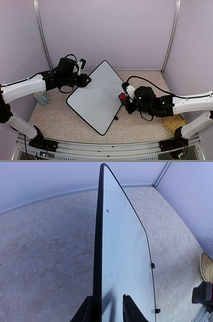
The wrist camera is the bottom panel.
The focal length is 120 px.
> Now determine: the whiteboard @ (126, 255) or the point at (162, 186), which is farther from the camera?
The point at (162, 186), it's more distant.
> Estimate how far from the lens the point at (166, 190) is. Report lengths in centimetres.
Approximately 69.0 centimetres.
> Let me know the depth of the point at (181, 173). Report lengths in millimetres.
539 millimetres or so.
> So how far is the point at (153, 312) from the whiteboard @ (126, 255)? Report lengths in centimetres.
approx 23.0 centimetres
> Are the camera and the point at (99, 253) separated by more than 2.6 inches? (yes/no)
Yes.
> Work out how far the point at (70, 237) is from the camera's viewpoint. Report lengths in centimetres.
36.6 centimetres from the camera.
